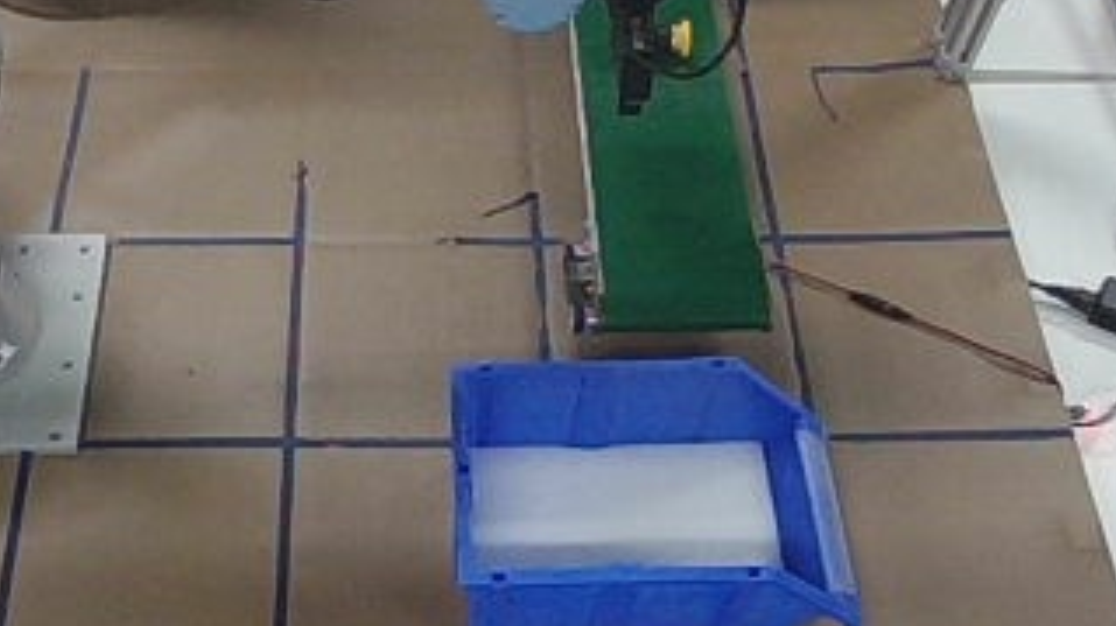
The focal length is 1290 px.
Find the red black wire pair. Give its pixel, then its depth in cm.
(886, 313), 124.4 cm
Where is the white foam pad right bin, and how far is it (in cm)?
(537, 505), 111.4 cm
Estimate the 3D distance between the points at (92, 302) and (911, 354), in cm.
78.5
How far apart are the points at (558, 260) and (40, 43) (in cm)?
65.0
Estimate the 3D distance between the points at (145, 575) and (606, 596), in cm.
39.8
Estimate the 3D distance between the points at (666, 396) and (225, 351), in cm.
42.4
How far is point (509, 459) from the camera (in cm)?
113.2
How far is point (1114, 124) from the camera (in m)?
1.474
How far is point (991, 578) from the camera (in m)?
1.105
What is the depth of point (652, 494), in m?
1.116
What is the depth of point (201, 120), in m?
1.385
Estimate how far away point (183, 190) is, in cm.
133.8
